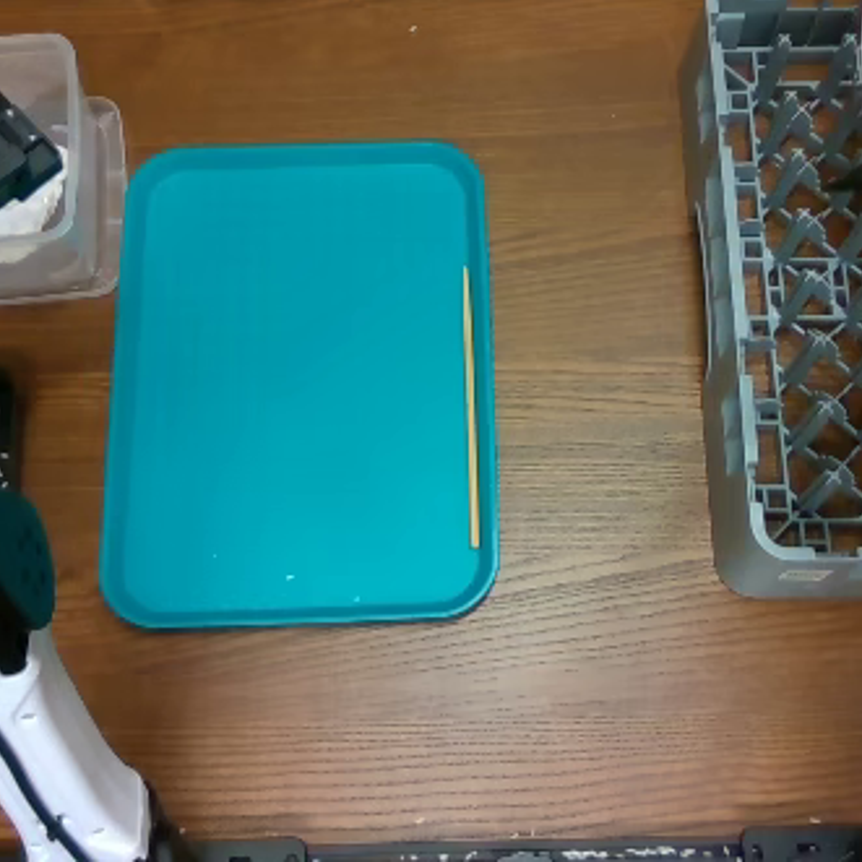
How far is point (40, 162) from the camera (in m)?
0.703
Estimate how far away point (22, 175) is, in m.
0.685
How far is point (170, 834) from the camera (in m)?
0.699
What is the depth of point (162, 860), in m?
0.691
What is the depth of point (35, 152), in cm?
70.4
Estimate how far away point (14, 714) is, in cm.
56.3
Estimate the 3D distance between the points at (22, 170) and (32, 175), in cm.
1.1
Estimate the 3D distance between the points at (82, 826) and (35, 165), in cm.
37.5
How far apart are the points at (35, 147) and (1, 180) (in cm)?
4.1
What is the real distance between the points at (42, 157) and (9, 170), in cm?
3.2
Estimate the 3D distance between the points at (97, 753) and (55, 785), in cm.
4.7
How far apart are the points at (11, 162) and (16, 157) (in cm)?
0.4
